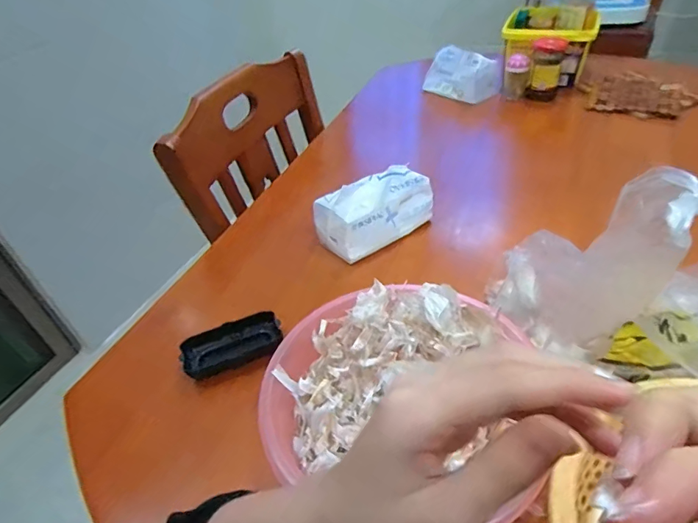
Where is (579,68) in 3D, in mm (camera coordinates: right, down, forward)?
(512, -428, 988)

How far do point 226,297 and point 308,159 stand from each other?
0.417 meters

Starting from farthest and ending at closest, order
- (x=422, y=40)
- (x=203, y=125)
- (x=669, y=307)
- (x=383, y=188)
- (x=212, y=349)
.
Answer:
(x=422, y=40) > (x=203, y=125) > (x=383, y=188) > (x=212, y=349) > (x=669, y=307)

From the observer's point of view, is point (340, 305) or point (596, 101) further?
point (596, 101)

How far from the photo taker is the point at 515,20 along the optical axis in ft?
3.447

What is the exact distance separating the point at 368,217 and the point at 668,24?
185.1 centimetres

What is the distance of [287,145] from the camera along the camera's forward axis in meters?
0.954

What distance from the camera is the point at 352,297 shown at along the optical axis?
461 millimetres

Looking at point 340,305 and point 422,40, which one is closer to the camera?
point 340,305

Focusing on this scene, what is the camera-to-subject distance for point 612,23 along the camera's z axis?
1148 mm

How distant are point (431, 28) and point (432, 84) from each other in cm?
113.8

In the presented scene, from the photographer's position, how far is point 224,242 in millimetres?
713

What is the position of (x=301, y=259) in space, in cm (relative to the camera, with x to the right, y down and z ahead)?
(-7.1, -0.3, 67.1)

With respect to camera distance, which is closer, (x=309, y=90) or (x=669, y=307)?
(x=669, y=307)

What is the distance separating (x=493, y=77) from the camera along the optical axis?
1.045 metres

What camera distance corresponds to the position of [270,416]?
0.386 meters

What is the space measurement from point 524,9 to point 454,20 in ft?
3.256

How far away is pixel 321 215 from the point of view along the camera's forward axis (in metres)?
0.644

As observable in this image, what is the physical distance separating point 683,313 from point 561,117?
0.660m

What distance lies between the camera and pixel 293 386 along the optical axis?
41.4 centimetres

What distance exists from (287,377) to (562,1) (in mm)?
1053

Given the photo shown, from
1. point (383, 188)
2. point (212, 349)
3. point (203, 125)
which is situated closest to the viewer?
point (212, 349)

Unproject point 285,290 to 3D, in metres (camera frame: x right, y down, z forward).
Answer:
(-0.091, 0.041, 0.631)
